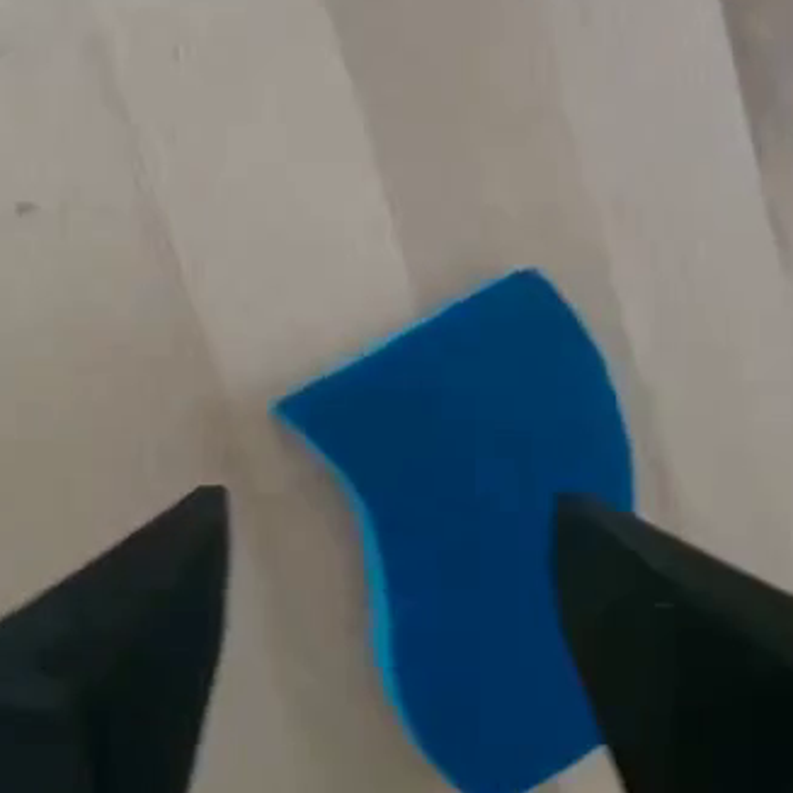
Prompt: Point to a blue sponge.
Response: (483, 515)

